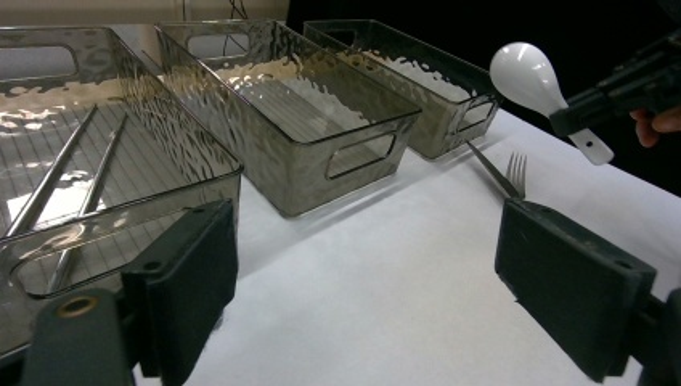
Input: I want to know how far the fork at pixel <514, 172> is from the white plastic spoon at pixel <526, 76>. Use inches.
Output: 6.9 inches.
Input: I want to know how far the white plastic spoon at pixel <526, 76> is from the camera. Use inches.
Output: 11.4 inches.
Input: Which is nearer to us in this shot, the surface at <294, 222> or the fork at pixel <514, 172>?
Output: The surface at <294, 222>.
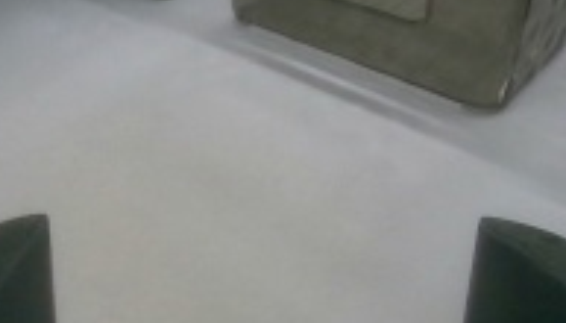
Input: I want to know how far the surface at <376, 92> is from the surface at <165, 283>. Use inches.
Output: 5.3 inches.
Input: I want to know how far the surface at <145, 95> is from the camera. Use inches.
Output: 12.0 inches.
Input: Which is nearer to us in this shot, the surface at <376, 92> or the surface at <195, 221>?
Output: The surface at <195, 221>.
